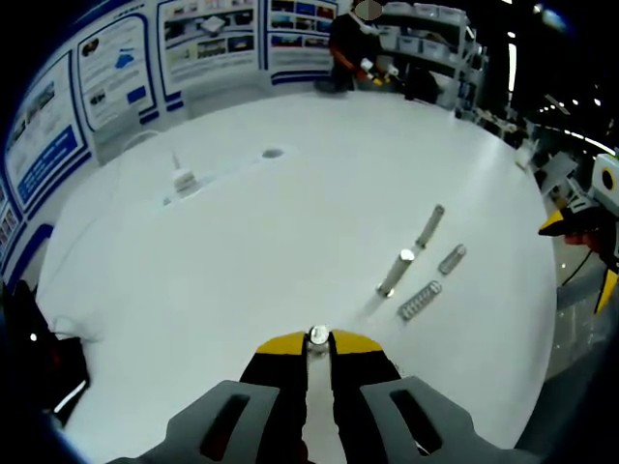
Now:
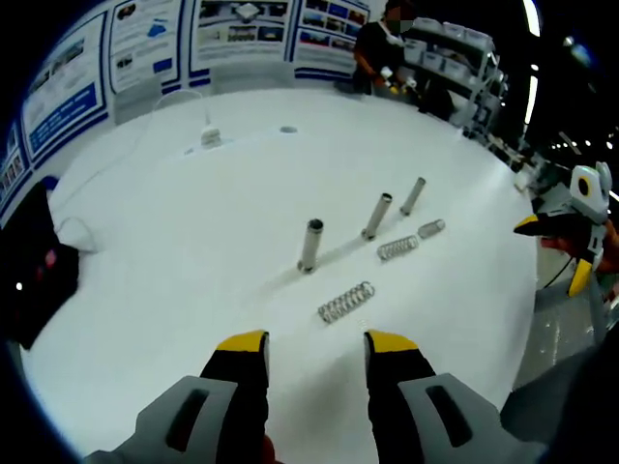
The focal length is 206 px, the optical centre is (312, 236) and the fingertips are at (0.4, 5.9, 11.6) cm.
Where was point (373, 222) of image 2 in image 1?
[391, 280]
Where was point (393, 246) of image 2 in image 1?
[414, 302]
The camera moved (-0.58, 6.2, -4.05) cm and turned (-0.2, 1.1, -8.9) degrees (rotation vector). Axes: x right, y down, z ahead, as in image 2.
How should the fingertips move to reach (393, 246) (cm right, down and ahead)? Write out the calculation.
Match in image 1: (414, 302)
Lens distortion: too large to triangulate
Depth by eye ≈ 20.9 cm
Right of the camera ≈ 8.6 cm
Down from the camera ≈ 1.1 cm
From the fingertips = (right, down, depth) - fingertips = (8.6, 1.1, 20.9) - (0.4, 5.9, 11.6) = (8.2, -4.8, 9.3) cm
Is that point where the fingertips would close? no
